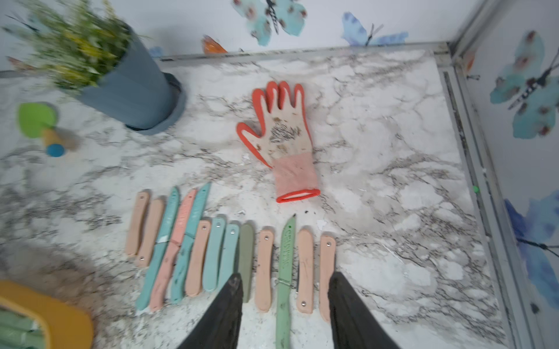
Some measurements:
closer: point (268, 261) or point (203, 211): Point (268, 261)
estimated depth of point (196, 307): 0.272 m
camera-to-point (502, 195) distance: 0.286 m
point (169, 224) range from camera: 0.306 m
